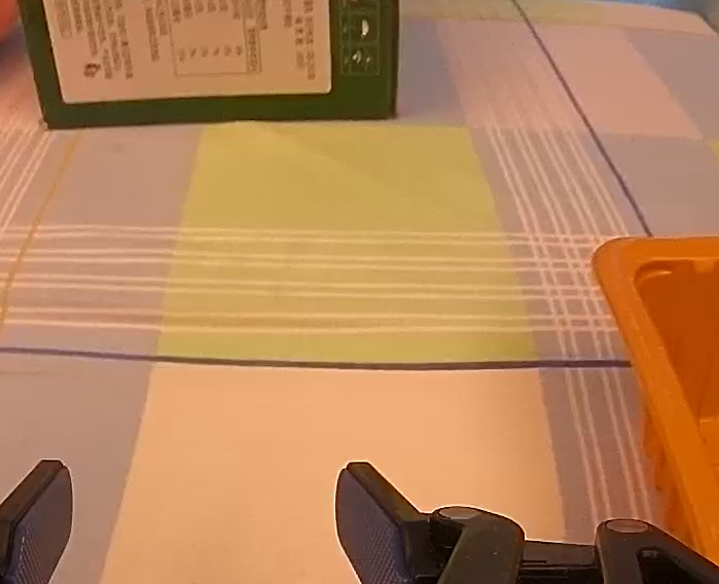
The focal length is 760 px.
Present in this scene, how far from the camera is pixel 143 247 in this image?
1.111ft

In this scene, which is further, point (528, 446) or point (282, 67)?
point (282, 67)

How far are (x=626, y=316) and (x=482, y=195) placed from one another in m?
0.16

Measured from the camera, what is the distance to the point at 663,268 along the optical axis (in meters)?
0.24

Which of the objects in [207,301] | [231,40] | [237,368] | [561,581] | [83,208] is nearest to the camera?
[561,581]

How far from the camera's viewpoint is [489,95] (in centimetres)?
45.6

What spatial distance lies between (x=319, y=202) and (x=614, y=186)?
0.15 metres

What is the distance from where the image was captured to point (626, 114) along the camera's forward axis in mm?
448

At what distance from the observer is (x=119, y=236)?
1.133 ft

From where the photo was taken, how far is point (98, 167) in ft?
1.27

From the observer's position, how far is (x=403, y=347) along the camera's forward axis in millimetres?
301

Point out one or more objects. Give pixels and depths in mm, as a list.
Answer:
- green box (206, 15): 381 mm

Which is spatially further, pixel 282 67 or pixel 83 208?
pixel 282 67

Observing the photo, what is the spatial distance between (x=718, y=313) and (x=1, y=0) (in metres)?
0.44

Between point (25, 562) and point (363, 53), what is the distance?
35.1 centimetres

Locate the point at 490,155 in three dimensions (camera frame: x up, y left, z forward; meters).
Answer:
(0.071, -0.071, 0.404)

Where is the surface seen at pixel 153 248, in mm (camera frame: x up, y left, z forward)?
(20, 92, 339)

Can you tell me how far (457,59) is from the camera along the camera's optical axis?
495 millimetres
